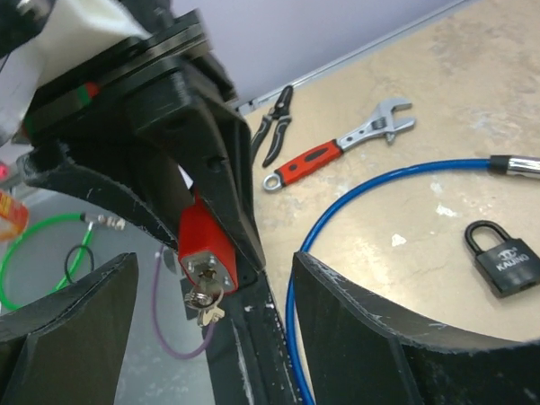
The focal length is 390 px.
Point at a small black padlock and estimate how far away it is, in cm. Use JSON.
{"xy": [513, 269], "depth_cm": 41.6}
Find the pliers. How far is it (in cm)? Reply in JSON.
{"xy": [278, 115], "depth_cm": 69.2}
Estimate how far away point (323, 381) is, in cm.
9.5
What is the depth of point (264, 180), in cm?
62.6
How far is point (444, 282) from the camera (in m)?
0.460
